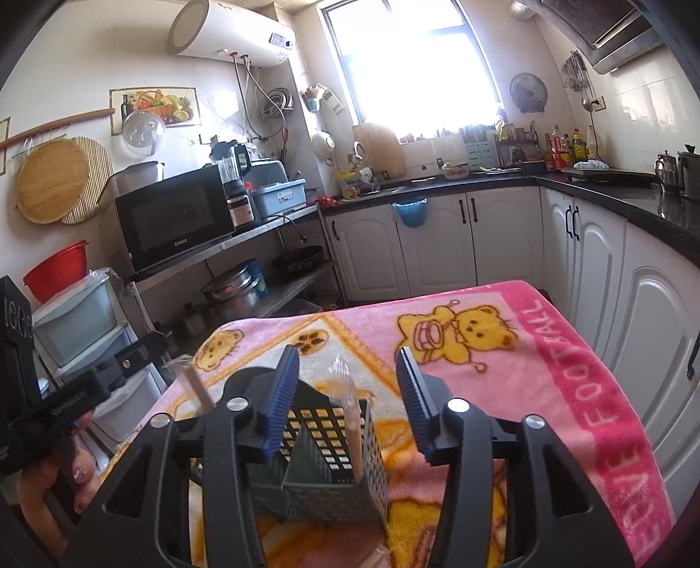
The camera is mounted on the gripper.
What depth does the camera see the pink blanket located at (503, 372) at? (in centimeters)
31.3 cm.
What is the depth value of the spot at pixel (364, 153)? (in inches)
67.1 in.
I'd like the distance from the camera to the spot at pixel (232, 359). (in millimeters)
537 mm.
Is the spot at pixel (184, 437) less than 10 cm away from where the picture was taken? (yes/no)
Yes.
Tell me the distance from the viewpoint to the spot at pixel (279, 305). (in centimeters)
119.3 cm.
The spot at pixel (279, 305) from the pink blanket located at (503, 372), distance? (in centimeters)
102.6 cm.
